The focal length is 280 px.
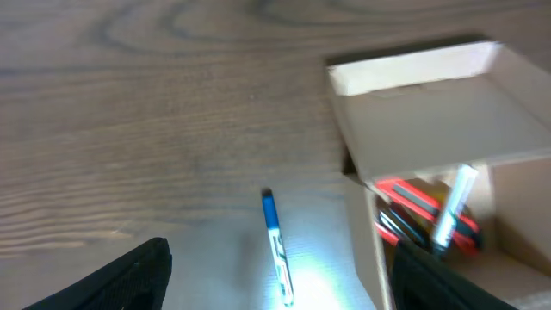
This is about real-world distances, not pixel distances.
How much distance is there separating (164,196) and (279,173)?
14.9 centimetres

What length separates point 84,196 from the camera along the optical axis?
355 millimetres

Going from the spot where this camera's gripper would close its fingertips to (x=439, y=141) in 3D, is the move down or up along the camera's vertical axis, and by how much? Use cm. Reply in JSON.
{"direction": "up", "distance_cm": 4.8}

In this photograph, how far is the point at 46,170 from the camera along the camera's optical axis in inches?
13.95

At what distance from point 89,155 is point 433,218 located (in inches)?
16.86

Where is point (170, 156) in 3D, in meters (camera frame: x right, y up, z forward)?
(-0.135, -0.001, 0.353)

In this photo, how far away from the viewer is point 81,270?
35.8 centimetres

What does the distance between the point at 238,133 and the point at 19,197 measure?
29.4cm

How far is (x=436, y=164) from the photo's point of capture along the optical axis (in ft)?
0.837

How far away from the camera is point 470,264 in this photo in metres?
0.343

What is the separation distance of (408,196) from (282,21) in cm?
26.2

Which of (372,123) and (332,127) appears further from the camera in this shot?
(332,127)

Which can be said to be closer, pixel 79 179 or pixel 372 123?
pixel 372 123

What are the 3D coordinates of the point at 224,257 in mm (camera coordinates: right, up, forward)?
(-68, -131, 357)

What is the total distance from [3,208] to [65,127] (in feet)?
0.439

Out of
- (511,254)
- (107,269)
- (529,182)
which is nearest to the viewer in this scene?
(107,269)

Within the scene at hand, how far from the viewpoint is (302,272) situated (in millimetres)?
358

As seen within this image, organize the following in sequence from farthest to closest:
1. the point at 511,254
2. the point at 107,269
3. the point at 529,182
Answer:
the point at 511,254
the point at 529,182
the point at 107,269

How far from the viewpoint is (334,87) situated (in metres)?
0.345

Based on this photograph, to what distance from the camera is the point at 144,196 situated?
1.165 ft

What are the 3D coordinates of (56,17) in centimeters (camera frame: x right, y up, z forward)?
(-27.8, 17.3, 34.8)

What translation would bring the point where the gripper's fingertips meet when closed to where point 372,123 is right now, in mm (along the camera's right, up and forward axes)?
(106, 69, 214)

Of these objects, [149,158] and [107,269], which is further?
[149,158]

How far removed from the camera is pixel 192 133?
352 millimetres

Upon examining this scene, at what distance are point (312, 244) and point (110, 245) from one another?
0.260 meters

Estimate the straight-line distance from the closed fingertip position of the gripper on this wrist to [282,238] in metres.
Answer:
0.271

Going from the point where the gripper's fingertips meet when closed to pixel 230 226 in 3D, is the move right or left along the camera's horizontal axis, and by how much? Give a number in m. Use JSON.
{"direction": "left", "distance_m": 0.059}
